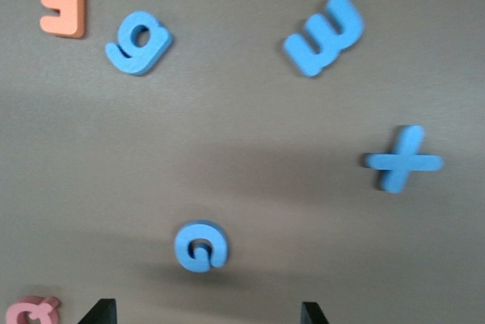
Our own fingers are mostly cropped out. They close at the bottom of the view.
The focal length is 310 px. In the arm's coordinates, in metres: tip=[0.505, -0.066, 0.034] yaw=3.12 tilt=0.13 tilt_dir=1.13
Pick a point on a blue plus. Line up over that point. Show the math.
Blue plus: pixel (405, 161)
Spot straight below the gripper: (216, 280)
Offset right in the image ≈ 0.108 m
Offset up in the image ≈ 0.076 m
Image right, in the arm's axes = (cos(yaw), sin(yaw)) = (cos(3.12), sin(3.12)) = (-1.000, 0.022)
Image up, in the arm's axes = (-sin(yaw), cos(yaw)) = (-0.022, -1.000)
Move = offset right × image right + offset up × image up = 0.108 × (-1.000, 0.022) + 0.076 × (-0.022, -1.000) = (-0.110, -0.074) m
Target = tip + move = (0.505, -0.066) + (-0.110, -0.074) = (0.395, -0.140) m
Distance to move = √((-0.110)² + (-0.074)²) = 0.133 m
Already lined up (within 0.02 m)? 0.133 ≥ 0.02, so no
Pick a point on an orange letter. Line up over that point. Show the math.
Orange letter: pixel (67, 24)
Spot straight below the gripper: (216, 280)
Offset right in the image ≈ -0.074 m
Offset up in the image ≈ 0.152 m
Image right, in the arm's axes = (cos(yaw), sin(yaw)) = (cos(3.12), sin(3.12)) = (-1.000, 0.022)
Image up, in the arm's axes = (-sin(yaw), cos(yaw)) = (-0.022, -1.000)
Move = offset right × image right + offset up × image up = -0.074 × (-1.000, 0.022) + 0.152 × (-0.022, -1.000) = (0.071, -0.154) m
Target = tip + move = (0.505, -0.066) + (0.071, -0.154) = (0.576, -0.220) m
Distance to move = √(0.071² + (-0.154)²) = 0.170 m
Already lined up (within 0.02 m)? 0.170 ≥ 0.02, so no
